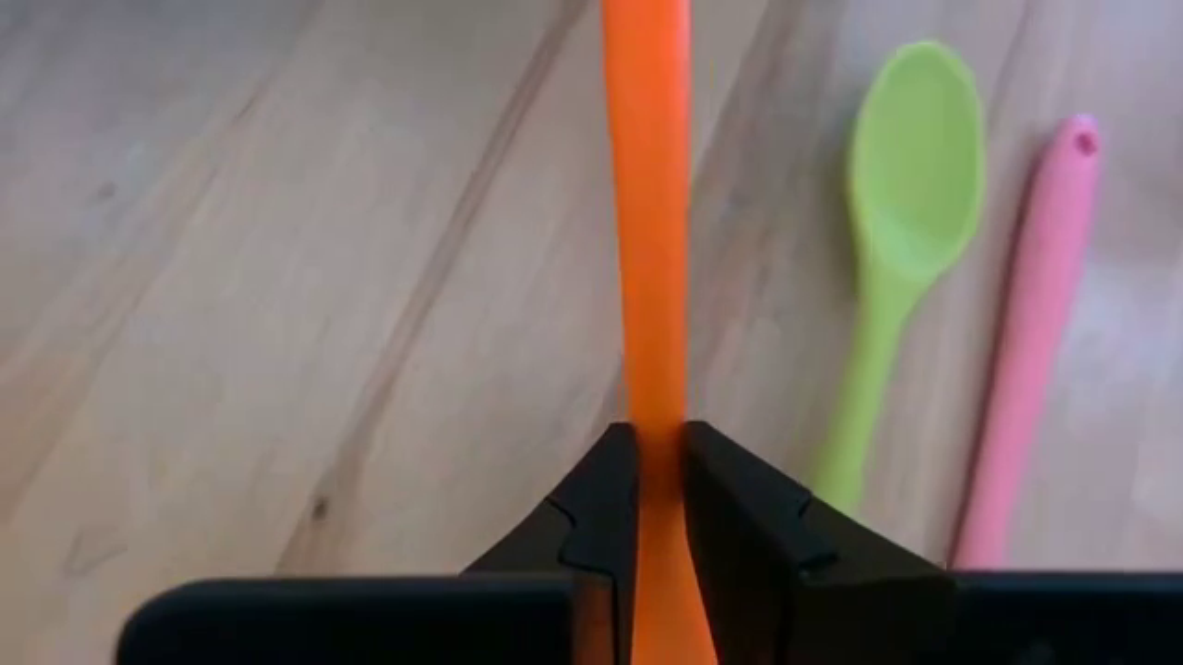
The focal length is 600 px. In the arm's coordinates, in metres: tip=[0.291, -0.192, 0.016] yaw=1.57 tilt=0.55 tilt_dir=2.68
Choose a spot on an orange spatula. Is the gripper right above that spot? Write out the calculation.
Orange spatula: at (646, 241)
Spot straight below the gripper: (623, 440)
Offset right in the picture ≈ -0.007 m, ignoring height (the point only appears right of the landing spot because of the viewpoint)
Offset up in the picture ≈ 0.033 m
Picture right, in the arm's axes = (cos(yaw), sin(yaw)) = (cos(1.57), sin(1.57)) = (0.001, 1.000)
Picture up, in the arm's axes = (-sin(yaw), cos(yaw)) = (-1.000, 0.001)
Move = offset right × picture right + offset up × picture up = -0.007 × (0.001, 1.000) + 0.033 × (-1.000, 0.001) = (-0.033, -0.007) m
Target = tip + move = (0.291, -0.192) + (-0.033, -0.007) = (0.258, -0.199) m
Length of the move = √((-0.033)² + (-0.007)²) = 0.034 m
Lined up (within 0.02 m)? 0.034 ≥ 0.02, so no
